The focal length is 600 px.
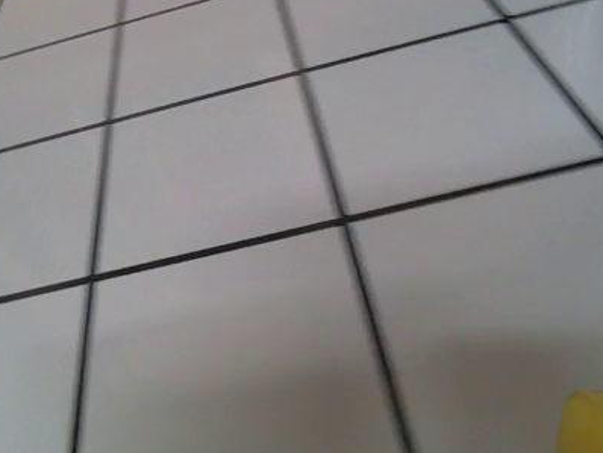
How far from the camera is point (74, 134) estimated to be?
29.6cm

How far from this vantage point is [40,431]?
0.621 feet

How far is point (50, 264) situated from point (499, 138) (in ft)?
0.612

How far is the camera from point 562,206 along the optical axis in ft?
0.702

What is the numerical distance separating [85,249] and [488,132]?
16.9 cm

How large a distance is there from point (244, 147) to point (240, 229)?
1.89 inches

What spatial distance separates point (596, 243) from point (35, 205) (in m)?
0.225

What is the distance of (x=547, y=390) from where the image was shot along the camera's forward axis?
6.83 inches

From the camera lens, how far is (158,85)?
30.8 centimetres

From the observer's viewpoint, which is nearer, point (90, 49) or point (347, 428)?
point (347, 428)

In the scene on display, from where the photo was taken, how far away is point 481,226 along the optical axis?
8.43 inches

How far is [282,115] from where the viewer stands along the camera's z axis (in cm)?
27.4

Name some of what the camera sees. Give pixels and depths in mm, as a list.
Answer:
- slightly blurred desk (218, 220): 237 mm

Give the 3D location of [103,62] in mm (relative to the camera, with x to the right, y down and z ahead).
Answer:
(-114, -95, 334)

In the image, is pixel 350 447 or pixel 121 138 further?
pixel 121 138

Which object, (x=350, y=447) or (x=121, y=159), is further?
(x=121, y=159)

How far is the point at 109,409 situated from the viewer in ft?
0.626

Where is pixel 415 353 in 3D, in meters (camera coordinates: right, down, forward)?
(0.034, 0.039, 0.187)
